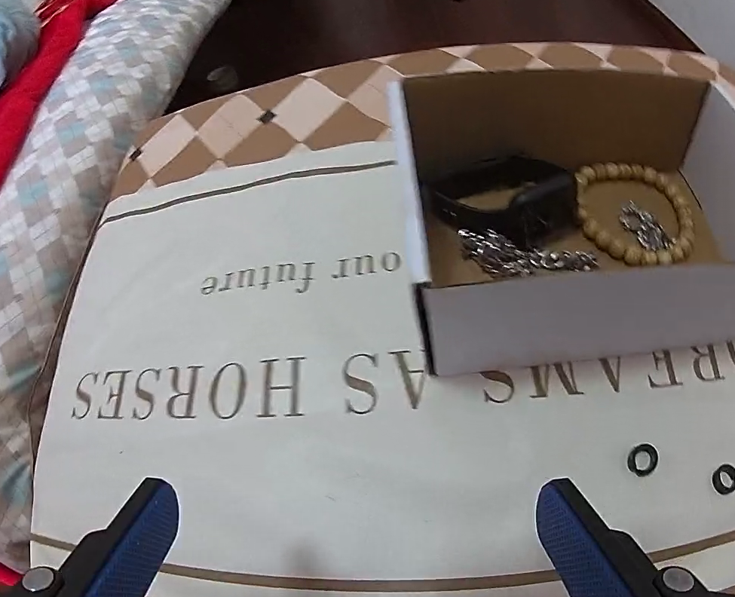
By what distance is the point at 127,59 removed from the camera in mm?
481

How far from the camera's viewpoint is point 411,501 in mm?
171

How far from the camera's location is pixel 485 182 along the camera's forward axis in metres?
0.238

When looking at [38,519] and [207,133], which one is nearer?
[38,519]

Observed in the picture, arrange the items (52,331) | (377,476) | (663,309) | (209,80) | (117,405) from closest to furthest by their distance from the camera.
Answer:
1. (663,309)
2. (377,476)
3. (117,405)
4. (52,331)
5. (209,80)

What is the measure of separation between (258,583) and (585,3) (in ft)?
5.893

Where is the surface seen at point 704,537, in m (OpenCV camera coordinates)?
(0.143, 0.094, 0.135)

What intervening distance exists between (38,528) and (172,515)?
0.578 ft

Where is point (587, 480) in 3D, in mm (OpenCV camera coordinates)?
(90, 71, 161)

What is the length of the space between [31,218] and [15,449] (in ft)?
0.663

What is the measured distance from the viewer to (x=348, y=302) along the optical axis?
0.226 m

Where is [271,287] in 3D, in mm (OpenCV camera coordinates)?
(-50, -6, 239)

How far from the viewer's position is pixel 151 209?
0.977 feet

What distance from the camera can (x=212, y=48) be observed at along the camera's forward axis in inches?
57.02

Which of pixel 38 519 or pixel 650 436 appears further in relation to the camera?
pixel 38 519

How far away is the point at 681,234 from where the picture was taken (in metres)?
0.207

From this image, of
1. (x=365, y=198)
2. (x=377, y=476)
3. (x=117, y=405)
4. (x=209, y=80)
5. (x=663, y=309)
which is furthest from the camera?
(x=209, y=80)

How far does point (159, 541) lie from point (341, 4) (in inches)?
70.29

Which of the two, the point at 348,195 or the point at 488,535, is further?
the point at 348,195

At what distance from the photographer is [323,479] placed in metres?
0.182

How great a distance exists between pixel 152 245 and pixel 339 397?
0.554 feet

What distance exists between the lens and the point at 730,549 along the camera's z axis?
0.129m

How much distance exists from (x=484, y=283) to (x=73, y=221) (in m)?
0.377
